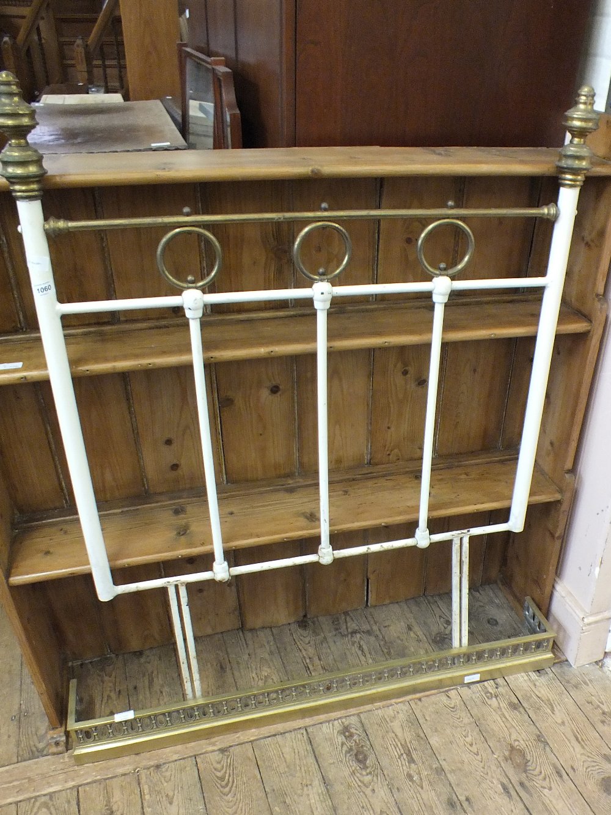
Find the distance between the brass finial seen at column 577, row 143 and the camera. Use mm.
roughly 1785 millimeters
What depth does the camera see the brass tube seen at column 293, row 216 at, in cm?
roughly 175.5 centimeters
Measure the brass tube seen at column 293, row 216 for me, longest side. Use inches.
roughly 34.5 inches
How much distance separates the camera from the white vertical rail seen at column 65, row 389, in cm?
roughly 176.3 centimeters
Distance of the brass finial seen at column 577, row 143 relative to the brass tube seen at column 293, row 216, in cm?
roughly 52.4 centimeters
